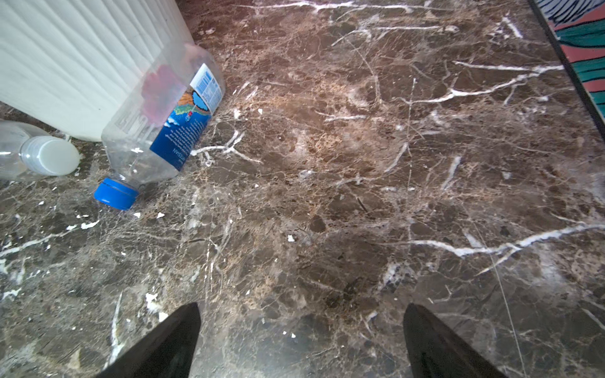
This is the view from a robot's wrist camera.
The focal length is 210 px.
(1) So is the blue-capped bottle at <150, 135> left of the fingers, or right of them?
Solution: Left
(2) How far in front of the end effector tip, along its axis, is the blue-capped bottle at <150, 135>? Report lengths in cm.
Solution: Approximately 14.3 cm
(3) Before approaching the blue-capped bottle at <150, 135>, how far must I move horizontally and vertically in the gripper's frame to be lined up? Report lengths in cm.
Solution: 14.0 cm left; 4.5 cm up
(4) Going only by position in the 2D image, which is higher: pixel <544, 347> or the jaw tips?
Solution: The jaw tips
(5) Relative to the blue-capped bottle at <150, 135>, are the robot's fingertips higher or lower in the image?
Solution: Lower
